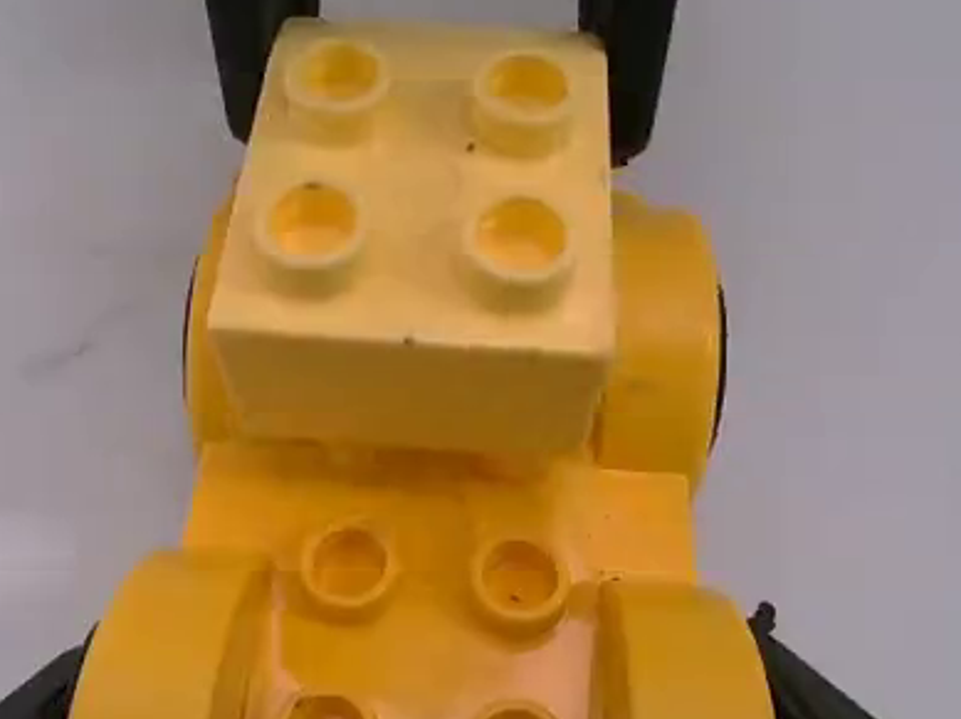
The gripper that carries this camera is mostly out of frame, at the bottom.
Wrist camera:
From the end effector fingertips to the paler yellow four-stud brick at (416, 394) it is 33 mm.
